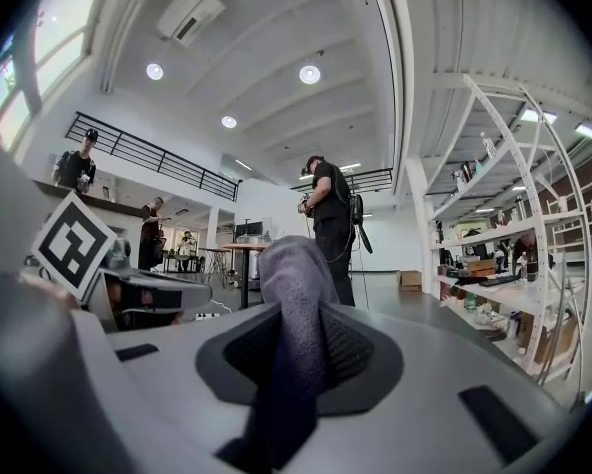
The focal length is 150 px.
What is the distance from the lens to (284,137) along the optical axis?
18.224ft

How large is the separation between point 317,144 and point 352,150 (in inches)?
65.02

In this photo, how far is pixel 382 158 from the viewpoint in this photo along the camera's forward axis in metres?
5.956

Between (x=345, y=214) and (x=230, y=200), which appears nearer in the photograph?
(x=345, y=214)

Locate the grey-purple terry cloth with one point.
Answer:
[291, 296]

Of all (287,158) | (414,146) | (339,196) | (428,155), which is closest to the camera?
(339,196)

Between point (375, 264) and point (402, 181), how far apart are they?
3302mm

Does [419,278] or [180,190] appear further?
[180,190]

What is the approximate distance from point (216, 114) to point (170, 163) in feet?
8.034

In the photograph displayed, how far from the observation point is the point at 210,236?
16.471 feet

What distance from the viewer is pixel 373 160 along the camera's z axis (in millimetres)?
6430

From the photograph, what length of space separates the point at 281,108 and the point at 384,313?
616.1cm

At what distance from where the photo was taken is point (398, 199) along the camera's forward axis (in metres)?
3.975

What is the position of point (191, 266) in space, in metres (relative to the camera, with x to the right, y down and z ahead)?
(-3.605, 1.055, 4.617)

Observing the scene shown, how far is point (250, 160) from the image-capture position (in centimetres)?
642.1

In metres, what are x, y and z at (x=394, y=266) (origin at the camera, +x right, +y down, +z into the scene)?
(3.556, 1.107, 4.865)

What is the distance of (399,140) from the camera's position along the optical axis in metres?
2.085

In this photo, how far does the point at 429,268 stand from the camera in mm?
1816
